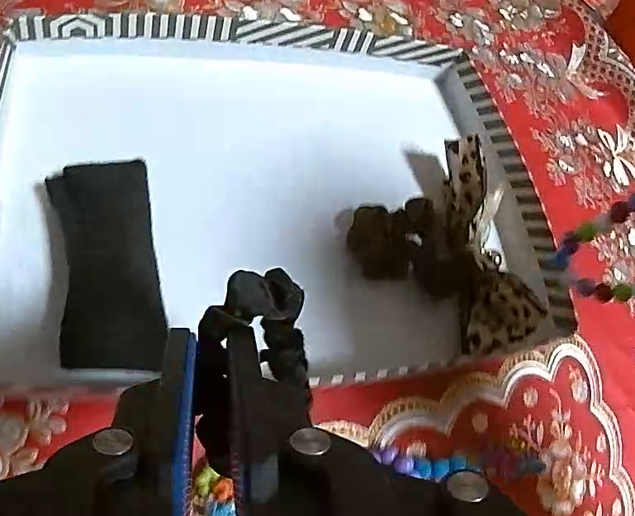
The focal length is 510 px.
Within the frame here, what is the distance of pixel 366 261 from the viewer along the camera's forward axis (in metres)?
0.284

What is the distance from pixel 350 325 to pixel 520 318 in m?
0.092

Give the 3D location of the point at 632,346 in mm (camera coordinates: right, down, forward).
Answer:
(254, 74, 343)

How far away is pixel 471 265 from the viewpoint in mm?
291

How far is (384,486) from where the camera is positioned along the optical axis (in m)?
0.073

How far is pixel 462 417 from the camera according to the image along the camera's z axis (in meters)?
0.273

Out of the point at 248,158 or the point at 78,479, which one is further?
the point at 248,158

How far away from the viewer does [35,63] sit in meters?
0.278

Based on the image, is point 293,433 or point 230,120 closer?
point 293,433

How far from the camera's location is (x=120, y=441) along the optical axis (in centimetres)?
7.8

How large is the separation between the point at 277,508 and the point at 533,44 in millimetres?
554

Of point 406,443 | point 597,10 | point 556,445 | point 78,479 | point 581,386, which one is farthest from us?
point 597,10

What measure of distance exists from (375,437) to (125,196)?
177 millimetres

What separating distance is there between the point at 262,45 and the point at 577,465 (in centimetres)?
35.3

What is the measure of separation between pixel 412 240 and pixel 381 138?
89mm

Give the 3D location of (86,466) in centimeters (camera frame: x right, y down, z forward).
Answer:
(-3.6, 3.5, 7.1)

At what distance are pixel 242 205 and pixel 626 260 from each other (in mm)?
331

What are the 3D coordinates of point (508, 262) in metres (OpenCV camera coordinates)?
(0.131, 0.005, 0.329)

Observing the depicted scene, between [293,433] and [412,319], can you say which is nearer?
[293,433]

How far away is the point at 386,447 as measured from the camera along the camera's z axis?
0.248m

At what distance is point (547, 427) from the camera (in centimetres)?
28.8

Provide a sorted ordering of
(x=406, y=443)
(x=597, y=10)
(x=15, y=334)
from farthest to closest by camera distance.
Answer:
(x=597, y=10) → (x=406, y=443) → (x=15, y=334)

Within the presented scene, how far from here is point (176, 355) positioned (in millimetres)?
108
